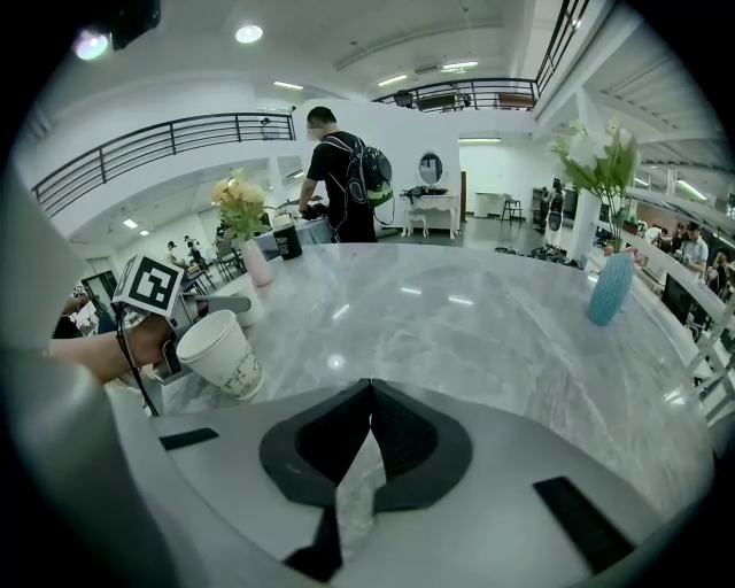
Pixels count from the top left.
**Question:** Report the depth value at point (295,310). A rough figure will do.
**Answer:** 31 centimetres

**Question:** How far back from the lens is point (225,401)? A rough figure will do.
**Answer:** 16 centimetres

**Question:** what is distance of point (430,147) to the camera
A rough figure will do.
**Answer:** 244 centimetres

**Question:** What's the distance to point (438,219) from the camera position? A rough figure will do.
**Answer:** 289 centimetres

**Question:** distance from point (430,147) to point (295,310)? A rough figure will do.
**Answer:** 362 centimetres

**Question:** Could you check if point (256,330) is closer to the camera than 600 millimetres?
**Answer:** Yep

